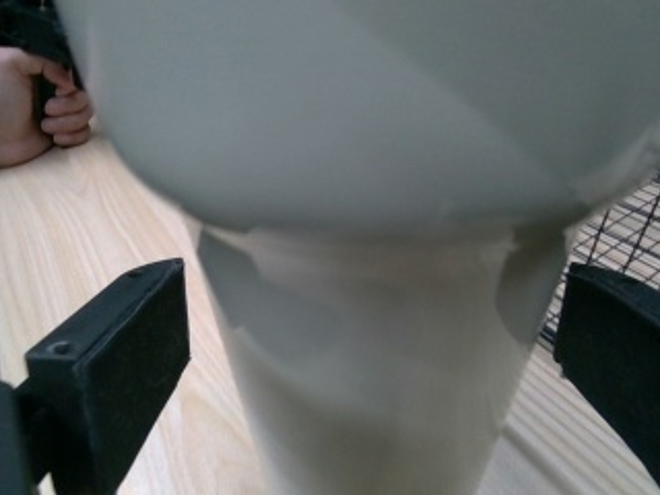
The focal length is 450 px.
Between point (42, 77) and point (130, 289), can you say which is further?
point (42, 77)

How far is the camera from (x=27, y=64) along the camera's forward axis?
1.157 ft

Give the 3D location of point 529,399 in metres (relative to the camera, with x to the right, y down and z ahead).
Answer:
(0.086, 0.066, 0.194)

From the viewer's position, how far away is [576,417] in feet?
0.61

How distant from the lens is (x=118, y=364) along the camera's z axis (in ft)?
0.22

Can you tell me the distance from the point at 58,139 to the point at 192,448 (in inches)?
13.73

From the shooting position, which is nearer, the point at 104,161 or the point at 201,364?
the point at 201,364

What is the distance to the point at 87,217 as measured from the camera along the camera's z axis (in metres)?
0.32

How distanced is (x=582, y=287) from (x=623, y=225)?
254mm

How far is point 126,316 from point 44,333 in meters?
0.20

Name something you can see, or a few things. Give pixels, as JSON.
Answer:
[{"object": "tumbler", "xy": [376, 310]}]

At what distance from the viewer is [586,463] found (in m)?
0.17

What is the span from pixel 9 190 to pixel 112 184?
0.270ft

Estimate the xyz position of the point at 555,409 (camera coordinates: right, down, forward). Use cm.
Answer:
(9.6, 6.9, 18.9)

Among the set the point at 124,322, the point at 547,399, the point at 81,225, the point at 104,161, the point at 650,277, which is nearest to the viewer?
the point at 124,322

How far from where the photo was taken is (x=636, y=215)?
302 millimetres

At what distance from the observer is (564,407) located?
19.0 cm

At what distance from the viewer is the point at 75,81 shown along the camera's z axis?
377 millimetres
